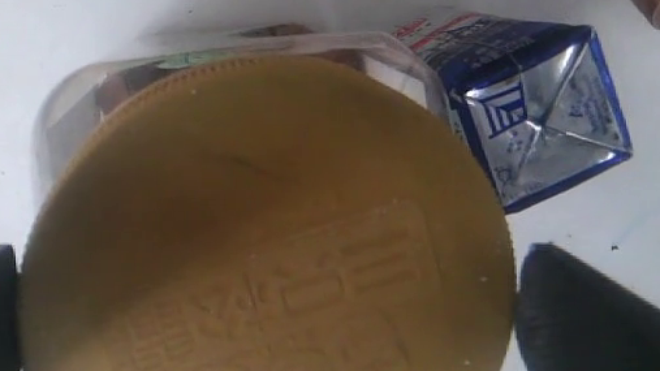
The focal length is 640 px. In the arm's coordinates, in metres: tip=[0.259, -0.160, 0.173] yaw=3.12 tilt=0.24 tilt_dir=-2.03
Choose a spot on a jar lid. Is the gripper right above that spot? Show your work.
Jar lid: at (268, 271)
Going straight down, the gripper lands at: (273, 290)
Gap right in the picture ≈ -0.002 m
Gap up in the picture ≈ 0.009 m
Picture right, in the arm's axes = (cos(yaw), sin(yaw)) = (cos(3.12), sin(3.12)) = (-1.000, 0.022)
Picture up, in the arm's axes = (-sin(yaw), cos(yaw)) = (-0.022, -1.000)
Move = gap right × picture right + gap up × picture up = -0.002 × (-1.000, 0.022) + 0.009 × (-0.022, -1.000) = (0.002, -0.009) m
Target = tip + move = (0.259, -0.160) + (0.002, -0.009) = (0.261, -0.169) m
Length of the move = √(0.002² + (-0.009)²) = 0.009 m
Lined up (within 0.02 m)? 0.009 < 0.02, so yes
